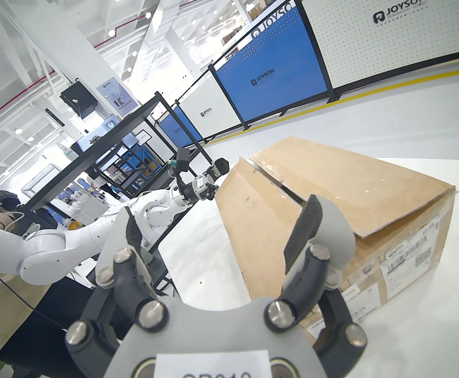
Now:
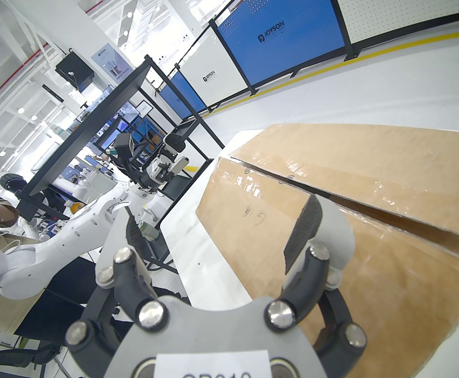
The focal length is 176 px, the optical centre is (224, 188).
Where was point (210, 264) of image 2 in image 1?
[212, 283]
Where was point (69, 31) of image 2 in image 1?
[78, 63]
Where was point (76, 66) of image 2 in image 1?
[80, 94]
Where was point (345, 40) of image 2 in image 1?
[328, 85]
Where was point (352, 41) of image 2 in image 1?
[333, 86]
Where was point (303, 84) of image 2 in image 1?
[292, 122]
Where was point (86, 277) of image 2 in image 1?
[76, 301]
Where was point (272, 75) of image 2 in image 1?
[263, 113]
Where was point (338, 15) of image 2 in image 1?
[321, 65]
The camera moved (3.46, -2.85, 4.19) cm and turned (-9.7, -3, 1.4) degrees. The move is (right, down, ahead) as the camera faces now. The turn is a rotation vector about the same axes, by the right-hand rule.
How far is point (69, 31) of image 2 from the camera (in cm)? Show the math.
Match in image 1: (78, 63)
Lens distortion: too large to triangulate
Depth ≈ 260.4 cm
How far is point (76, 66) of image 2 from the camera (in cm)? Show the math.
Match in image 1: (80, 94)
Lens distortion: too large to triangulate
Depth ≈ 268.7 cm
